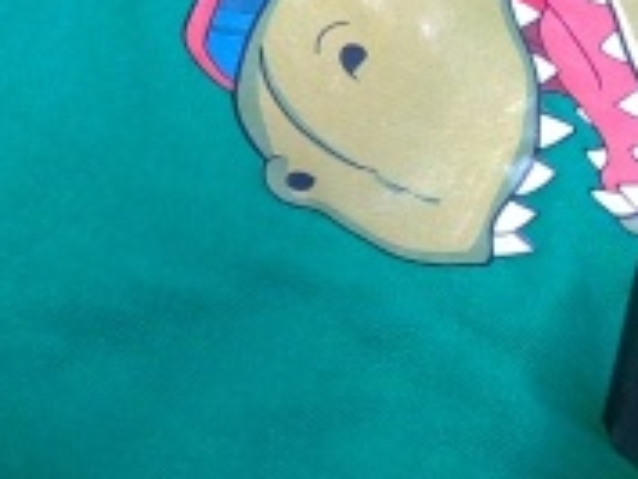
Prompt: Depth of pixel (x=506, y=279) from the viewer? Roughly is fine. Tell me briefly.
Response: Pixel (x=506, y=279) lies at roughly 10 centimetres from the camera.

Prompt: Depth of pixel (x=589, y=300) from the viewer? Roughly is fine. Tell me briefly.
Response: Pixel (x=589, y=300) lies at roughly 10 centimetres from the camera.

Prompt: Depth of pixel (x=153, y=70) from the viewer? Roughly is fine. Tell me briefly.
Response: Pixel (x=153, y=70) lies at roughly 10 centimetres from the camera.

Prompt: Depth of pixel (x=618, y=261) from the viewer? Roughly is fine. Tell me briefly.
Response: Pixel (x=618, y=261) lies at roughly 10 centimetres from the camera.

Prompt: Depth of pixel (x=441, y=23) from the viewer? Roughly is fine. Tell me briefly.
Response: Pixel (x=441, y=23) lies at roughly 12 centimetres from the camera.

